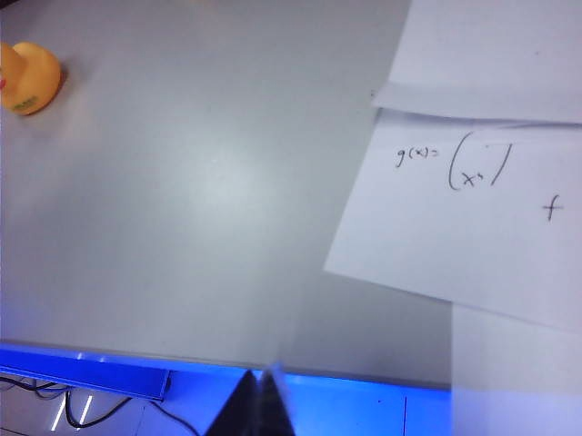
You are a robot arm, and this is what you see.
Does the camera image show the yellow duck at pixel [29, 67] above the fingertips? yes
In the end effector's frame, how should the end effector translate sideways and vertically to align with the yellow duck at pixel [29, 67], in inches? 6 to the left; 1 up
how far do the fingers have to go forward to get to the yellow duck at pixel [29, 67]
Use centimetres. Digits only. 20
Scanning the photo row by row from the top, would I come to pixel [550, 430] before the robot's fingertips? no
